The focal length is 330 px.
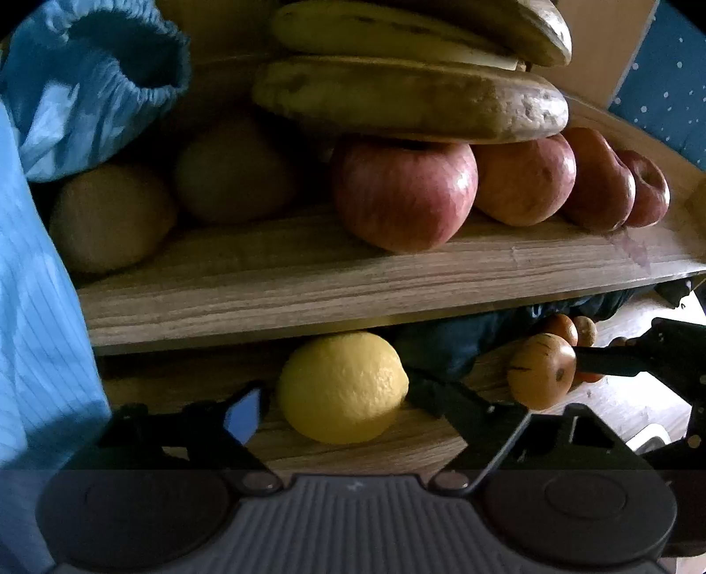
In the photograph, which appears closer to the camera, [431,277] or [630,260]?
[431,277]

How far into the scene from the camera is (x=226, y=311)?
0.13m

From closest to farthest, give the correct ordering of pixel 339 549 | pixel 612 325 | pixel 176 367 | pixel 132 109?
pixel 339 549 → pixel 132 109 → pixel 176 367 → pixel 612 325

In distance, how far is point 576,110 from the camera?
158 mm

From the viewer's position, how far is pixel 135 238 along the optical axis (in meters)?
0.11

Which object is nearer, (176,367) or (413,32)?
(413,32)

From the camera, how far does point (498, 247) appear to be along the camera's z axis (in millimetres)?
161

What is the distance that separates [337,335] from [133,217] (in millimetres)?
103

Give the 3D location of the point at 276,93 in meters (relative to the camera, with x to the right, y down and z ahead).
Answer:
(-0.029, -0.077, 0.098)

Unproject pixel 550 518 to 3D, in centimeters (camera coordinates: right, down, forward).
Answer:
(3.5, 3.8, 4.2)

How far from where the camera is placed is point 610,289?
17.2 centimetres

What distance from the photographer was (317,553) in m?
0.04

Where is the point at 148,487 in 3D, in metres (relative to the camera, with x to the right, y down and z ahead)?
(-0.042, 0.036, 0.049)

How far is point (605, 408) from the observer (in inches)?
7.54

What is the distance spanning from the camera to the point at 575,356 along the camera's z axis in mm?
166

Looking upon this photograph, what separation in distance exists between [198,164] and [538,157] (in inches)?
6.01

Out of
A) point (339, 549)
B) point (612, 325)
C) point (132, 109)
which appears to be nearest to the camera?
point (339, 549)

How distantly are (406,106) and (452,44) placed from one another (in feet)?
0.13

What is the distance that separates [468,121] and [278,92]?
6.7 cm

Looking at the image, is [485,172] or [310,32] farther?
[485,172]

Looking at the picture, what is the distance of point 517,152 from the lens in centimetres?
12.9

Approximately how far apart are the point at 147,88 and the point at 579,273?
235 millimetres

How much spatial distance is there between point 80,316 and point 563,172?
23.0cm
